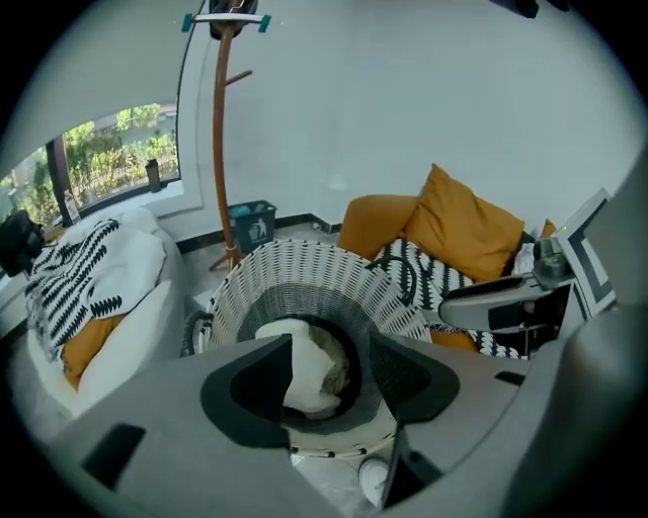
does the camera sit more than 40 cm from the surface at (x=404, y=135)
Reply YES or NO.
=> YES.
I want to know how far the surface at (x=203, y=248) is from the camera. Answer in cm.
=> 81.5 cm from the camera.
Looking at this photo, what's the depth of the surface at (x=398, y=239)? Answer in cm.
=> The camera is 55.2 cm from the surface at (x=398, y=239).
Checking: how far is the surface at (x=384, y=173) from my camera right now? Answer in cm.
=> 86.1 cm from the camera.
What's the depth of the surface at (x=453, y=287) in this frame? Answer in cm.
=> About 39.2 cm.
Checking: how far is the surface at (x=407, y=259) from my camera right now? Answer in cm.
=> Estimated at 46.8 cm.
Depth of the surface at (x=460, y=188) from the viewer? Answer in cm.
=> Roughly 45.8 cm from the viewpoint.
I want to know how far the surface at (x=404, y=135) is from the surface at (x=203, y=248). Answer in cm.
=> Just about 139.6 cm.
